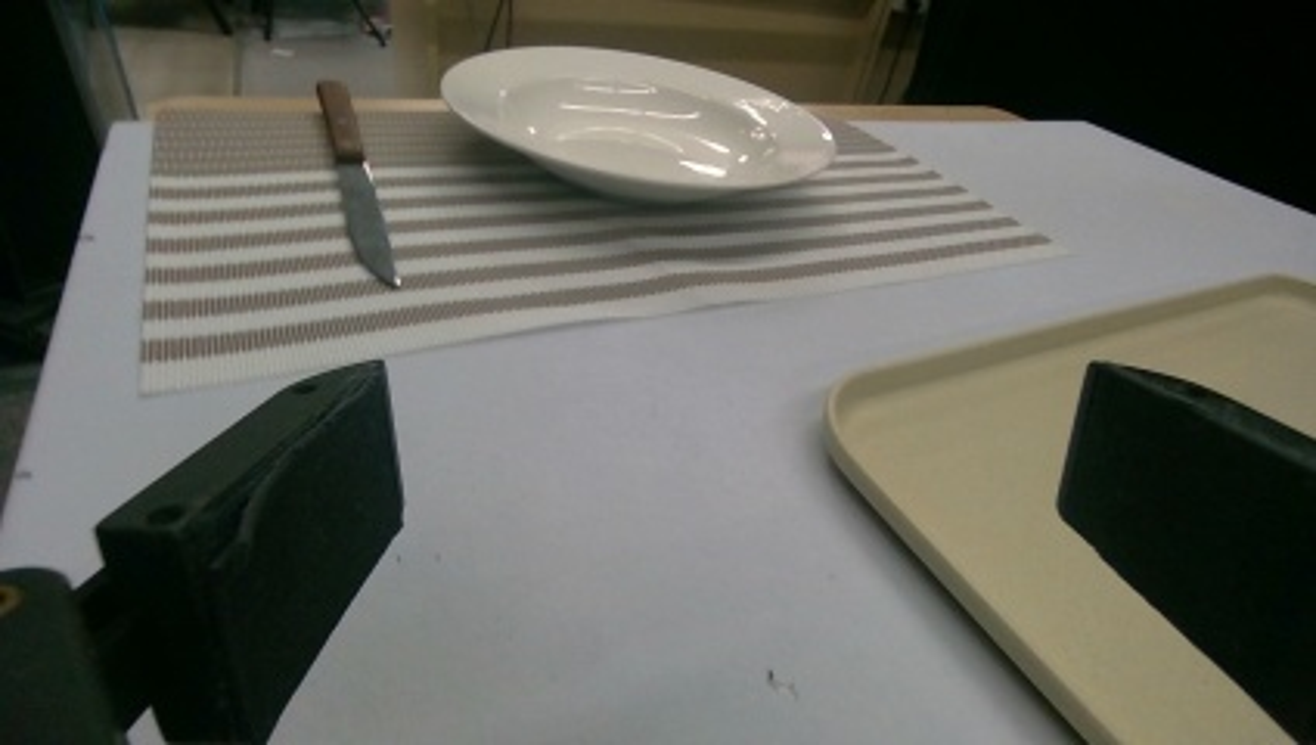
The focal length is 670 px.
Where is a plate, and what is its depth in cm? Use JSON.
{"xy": [637, 113], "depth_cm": 42.2}
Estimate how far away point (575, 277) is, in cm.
27.9
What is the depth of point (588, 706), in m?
0.14
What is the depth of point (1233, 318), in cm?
34.7
